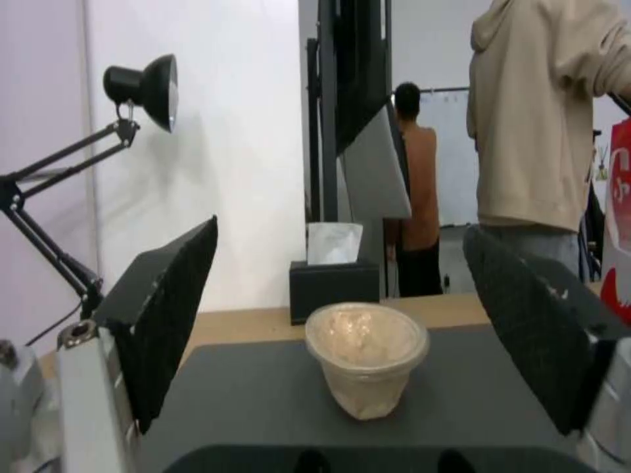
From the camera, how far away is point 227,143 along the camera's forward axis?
83.7cm

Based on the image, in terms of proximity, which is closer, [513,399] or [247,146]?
[513,399]

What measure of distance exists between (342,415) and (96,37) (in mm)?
885

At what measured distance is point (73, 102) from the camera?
2.511 ft

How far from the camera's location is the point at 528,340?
0.091m

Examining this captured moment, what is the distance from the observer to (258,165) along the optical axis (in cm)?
84.5

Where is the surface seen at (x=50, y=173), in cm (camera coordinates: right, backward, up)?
(-51.7, -62.2, 9.3)

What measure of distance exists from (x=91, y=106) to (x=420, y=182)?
215.7cm

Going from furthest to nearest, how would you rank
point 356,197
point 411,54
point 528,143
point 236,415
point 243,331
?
point 411,54
point 356,197
point 528,143
point 243,331
point 236,415

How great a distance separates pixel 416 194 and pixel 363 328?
213.1 centimetres

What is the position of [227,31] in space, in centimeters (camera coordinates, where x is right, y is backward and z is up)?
(-22.2, -82.0, 39.5)

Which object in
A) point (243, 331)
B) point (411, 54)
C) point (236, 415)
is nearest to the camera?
point (236, 415)

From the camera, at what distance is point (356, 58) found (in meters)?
0.920

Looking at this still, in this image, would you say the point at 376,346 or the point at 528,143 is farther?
the point at 528,143

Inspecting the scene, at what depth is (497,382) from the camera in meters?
0.461

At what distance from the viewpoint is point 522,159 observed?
3.768 ft

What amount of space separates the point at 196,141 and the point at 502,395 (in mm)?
774

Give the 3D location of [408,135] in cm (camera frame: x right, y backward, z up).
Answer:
(69.8, -236.1, 56.3)

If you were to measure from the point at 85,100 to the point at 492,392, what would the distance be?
0.974m

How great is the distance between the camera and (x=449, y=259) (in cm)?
296.3

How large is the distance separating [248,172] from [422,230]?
200.0 centimetres

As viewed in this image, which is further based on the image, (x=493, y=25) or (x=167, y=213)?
(x=493, y=25)

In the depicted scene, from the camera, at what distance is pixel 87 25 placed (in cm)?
78.9
